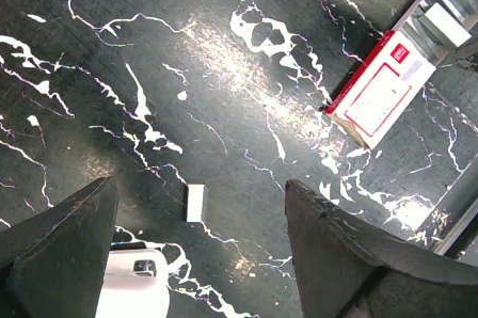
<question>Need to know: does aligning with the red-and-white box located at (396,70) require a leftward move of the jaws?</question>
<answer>No</answer>
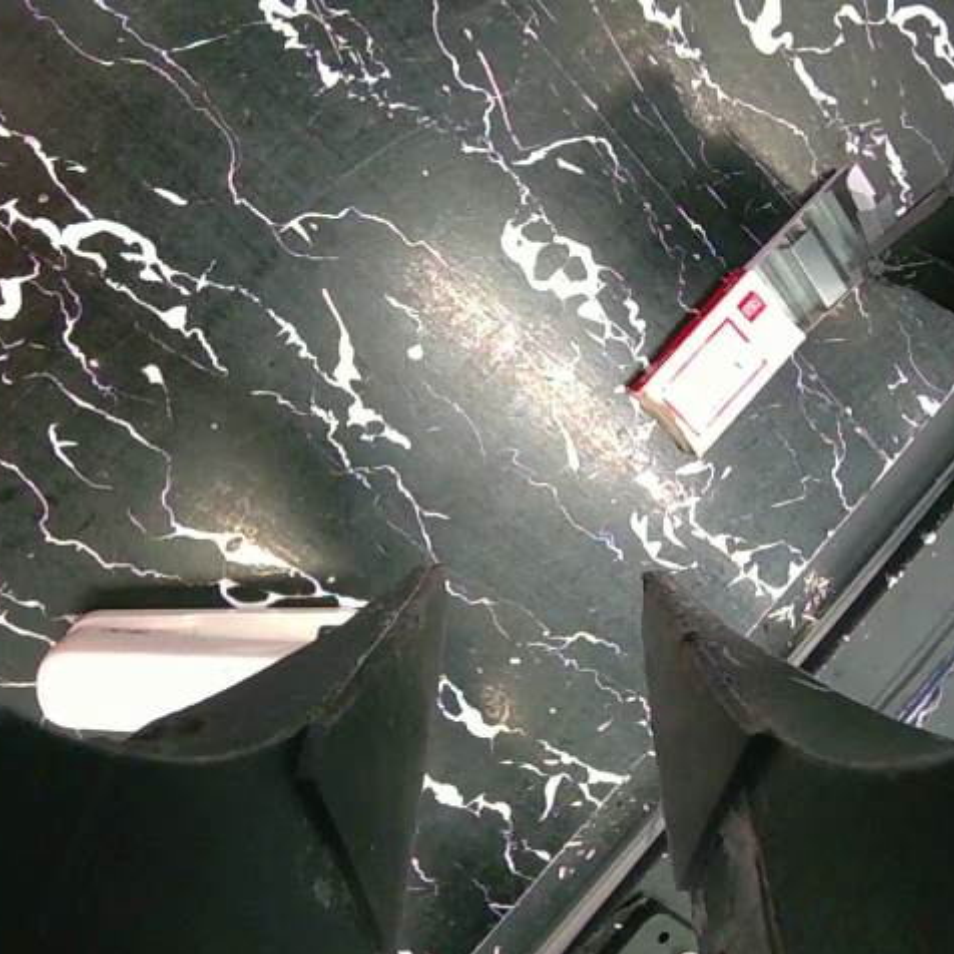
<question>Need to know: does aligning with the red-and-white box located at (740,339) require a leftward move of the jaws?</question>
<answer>No</answer>
